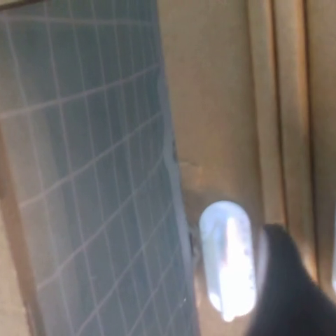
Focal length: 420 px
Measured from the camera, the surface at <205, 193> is 133mm away.
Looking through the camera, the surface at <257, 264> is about 134mm away.
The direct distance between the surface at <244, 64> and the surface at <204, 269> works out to 67mm.
